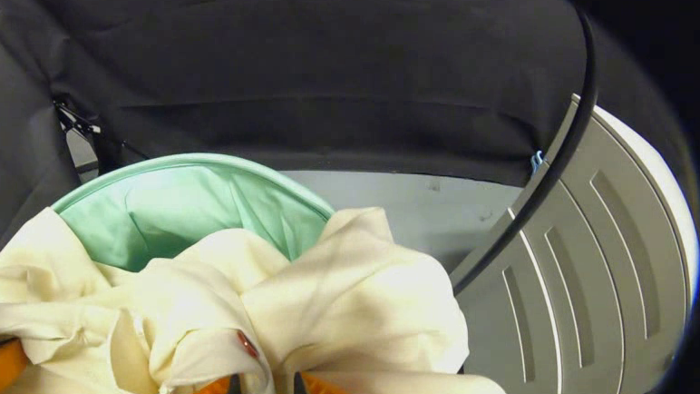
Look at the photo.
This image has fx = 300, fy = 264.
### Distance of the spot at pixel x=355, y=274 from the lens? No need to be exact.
15 cm.

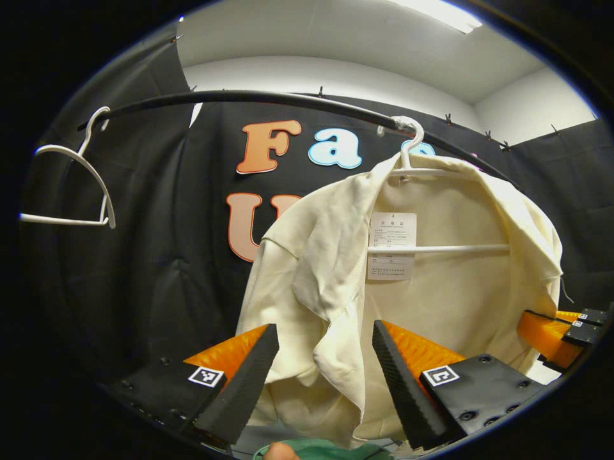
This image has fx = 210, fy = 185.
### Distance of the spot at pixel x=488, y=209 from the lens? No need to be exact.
15 cm.

